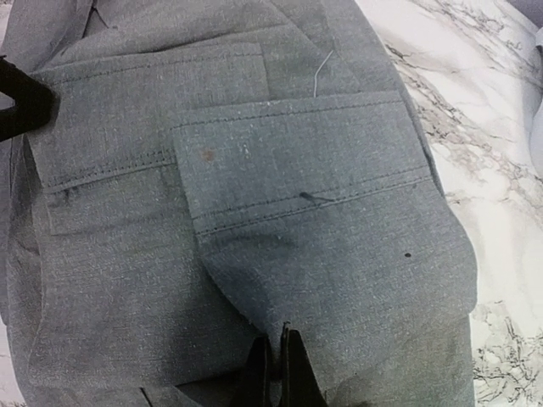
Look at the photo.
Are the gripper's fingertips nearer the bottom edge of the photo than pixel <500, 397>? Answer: No.
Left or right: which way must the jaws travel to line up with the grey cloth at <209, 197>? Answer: Going by the photo, left.
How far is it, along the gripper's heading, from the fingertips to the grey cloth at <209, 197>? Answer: 4.0 cm in the pointing direction.
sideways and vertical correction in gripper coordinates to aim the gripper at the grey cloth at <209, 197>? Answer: The gripper should go 2.2 cm to the left and 4.0 cm up.
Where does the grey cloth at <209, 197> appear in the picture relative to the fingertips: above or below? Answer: The grey cloth at <209, 197> appears above the fingertips in the picture.
